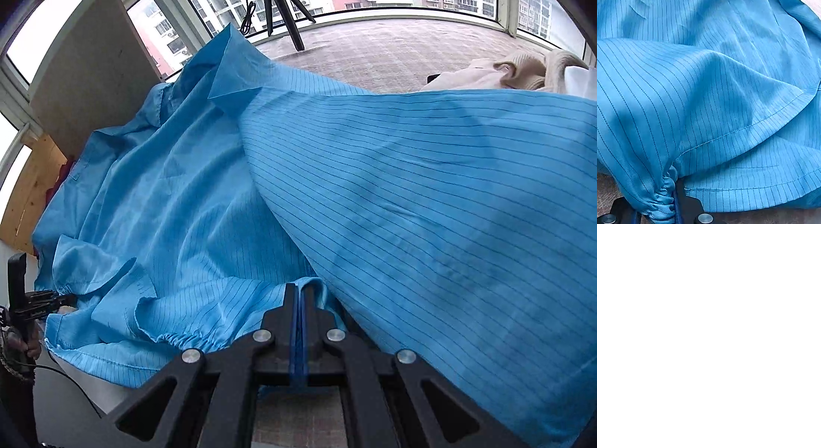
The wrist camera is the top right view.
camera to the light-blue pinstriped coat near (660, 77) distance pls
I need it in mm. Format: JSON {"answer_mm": 88}
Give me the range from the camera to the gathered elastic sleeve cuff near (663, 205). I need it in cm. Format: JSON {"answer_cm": 8.4}
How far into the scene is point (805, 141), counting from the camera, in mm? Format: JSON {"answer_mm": 191}
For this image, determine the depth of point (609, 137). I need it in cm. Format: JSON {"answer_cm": 6.8}
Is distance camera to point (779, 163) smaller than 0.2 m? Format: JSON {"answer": true}
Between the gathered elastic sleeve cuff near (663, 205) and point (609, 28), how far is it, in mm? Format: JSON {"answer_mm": 143}
